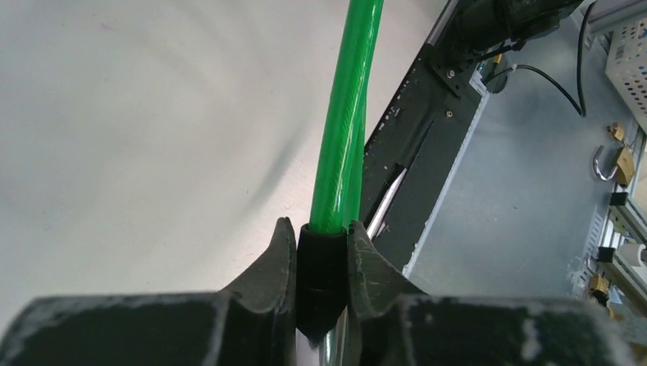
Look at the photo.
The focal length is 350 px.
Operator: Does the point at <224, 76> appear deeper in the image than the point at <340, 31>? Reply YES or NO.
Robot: NO.
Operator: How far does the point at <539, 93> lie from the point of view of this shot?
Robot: 0.580 metres or so.
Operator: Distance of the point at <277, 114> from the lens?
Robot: It's roughly 0.358 metres from the lens.
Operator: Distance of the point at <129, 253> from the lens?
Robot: I'd say 0.288 metres.
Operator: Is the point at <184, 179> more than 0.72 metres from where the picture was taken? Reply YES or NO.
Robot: NO.
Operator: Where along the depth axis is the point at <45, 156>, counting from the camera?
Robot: 0.267 metres or so.
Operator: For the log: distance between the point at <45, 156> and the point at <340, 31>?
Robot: Straight line: 0.307 metres.
